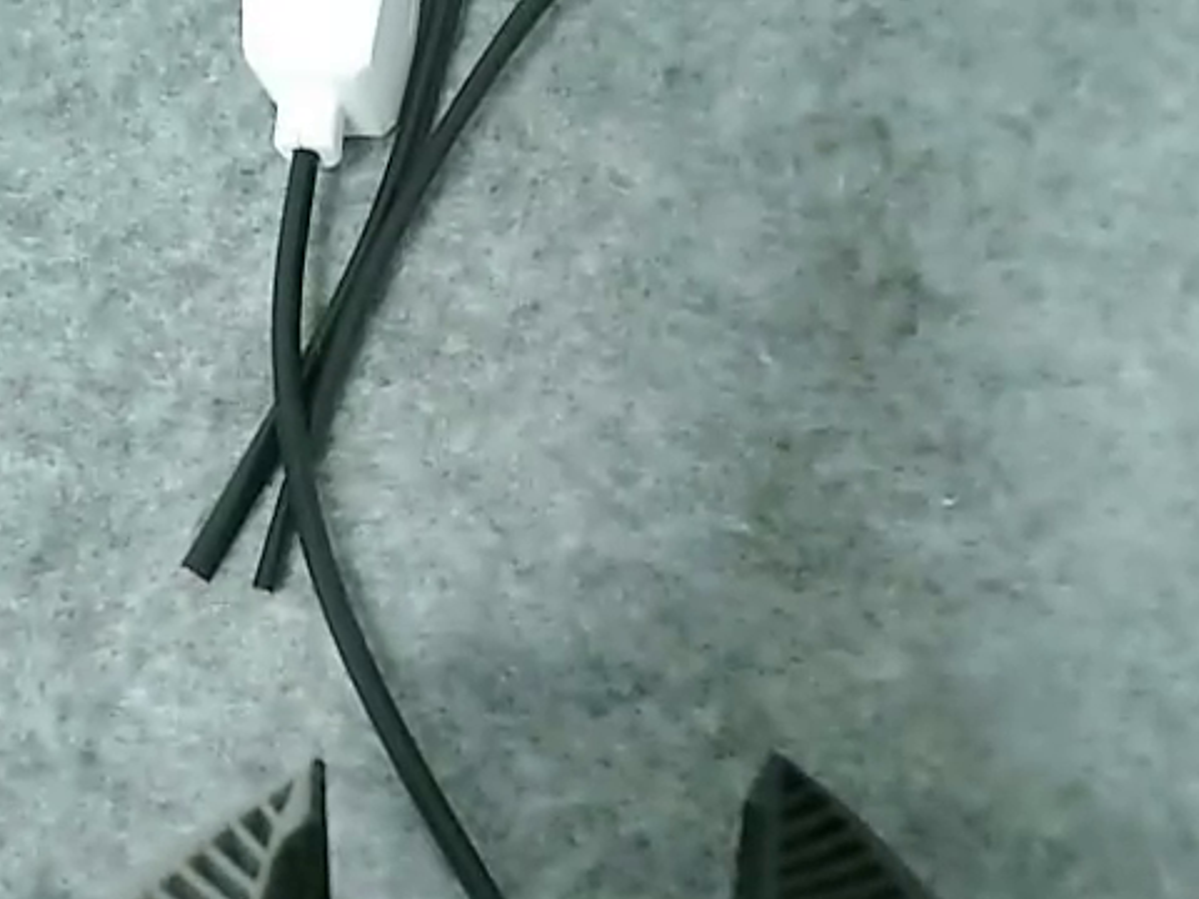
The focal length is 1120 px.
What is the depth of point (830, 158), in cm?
17.4
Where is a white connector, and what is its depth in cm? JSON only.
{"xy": [333, 61], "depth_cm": 16.0}
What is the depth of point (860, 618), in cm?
16.1
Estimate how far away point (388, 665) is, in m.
0.165
